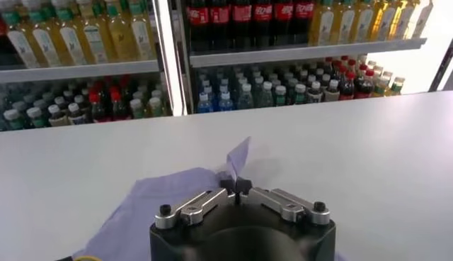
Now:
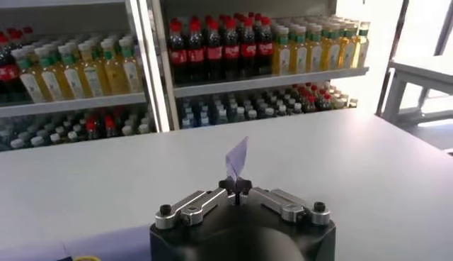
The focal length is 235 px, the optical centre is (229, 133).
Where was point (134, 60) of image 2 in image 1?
[145, 19]
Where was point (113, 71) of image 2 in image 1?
[119, 33]
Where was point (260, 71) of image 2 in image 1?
[294, 39]
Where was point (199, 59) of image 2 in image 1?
[224, 20]
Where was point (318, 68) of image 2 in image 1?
[364, 38]
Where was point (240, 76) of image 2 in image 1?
[269, 45]
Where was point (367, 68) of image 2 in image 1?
[424, 40]
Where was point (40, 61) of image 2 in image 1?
[30, 15]
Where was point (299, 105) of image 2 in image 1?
[336, 82]
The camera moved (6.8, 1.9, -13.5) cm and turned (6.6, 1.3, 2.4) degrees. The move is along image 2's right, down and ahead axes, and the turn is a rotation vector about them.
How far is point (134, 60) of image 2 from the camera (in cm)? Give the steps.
In image 1: (145, 19)
Lens distortion: small
Without the rotation = (145, 19) rotated by (-6.6, -1.3, -2.4) degrees = (139, 54)
Disparity in y = 54 - 60 = -6 px, too small to triangulate
Estimated depth ≈ 90.0 cm
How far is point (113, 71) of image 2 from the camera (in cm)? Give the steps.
In image 1: (119, 33)
Lens distortion: small
Without the rotation = (119, 33) rotated by (-6.6, -1.3, -2.4) degrees = (114, 67)
Disparity in y = 67 - 71 = -4 px, too small to triangulate
Estimated depth ≈ 90.5 cm
